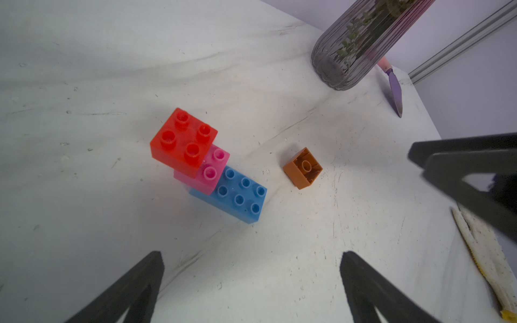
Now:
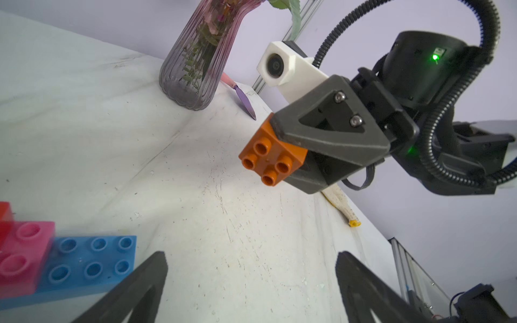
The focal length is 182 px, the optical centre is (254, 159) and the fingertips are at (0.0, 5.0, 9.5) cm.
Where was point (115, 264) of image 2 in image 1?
[251, 204]
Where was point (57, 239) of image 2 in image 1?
[226, 167]
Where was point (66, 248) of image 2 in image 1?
[228, 175]
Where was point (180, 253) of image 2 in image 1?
[289, 221]
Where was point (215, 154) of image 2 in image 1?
[343, 142]
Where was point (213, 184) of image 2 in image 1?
[332, 172]
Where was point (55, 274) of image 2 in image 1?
[220, 190]
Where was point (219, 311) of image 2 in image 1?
[306, 291]
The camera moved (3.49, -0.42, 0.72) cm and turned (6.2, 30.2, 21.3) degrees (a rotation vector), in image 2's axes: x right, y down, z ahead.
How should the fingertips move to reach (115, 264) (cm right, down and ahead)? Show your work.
In image 1: (251, 204)
Lens distortion: small
Corrected for the turn = (251, 204) rotated by (-6.2, -30.2, -21.3) degrees = (170, 251)
Shift in x = 170 - 115 = 55 px
Pixels from centre = 170 - 254 = -84 px
Depth = (focal length * move right - pixels from centre * move ahead) / shift = (182 * 3.49 - (-84) * 0.72) / 55 = (635.18 - (-60.48)) / 55 = 695.66 / 55 = 12.6 cm
Right of the camera: about -9.6 cm
Down from the camera: about 6.8 cm
From the fingertips = (right, down, depth) - fingertips = (-9.6, 6.8, 12.6) - (0.0, 5.0, 9.5) = (-9.6, 1.8, 3.1) cm
Between the fingers? no
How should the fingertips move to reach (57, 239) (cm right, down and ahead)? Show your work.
In image 1: (226, 167)
Lens distortion: small
Corrected for the turn = (226, 167) rotated by (-6.2, -30.2, -21.3) degrees = (120, 225)
Shift in x = 120 - 57 = 63 px
Pixels from centre = 120 - 254 = -134 px
Depth = (focal length * move right - pixels from centre * move ahead) / shift = (182 * 3.49 - (-134) * 0.72) / 63 = (635.18 - (-96.48)) / 63 = 731.66 / 63 = 11.6 cm
Right of the camera: about -12.6 cm
Down from the camera: about 4.9 cm
From the fingertips = (right, down, depth) - fingertips = (-12.6, 4.9, 11.6) - (0.0, 5.0, 9.5) = (-12.6, -0.1, 2.1) cm
Between the fingers? no
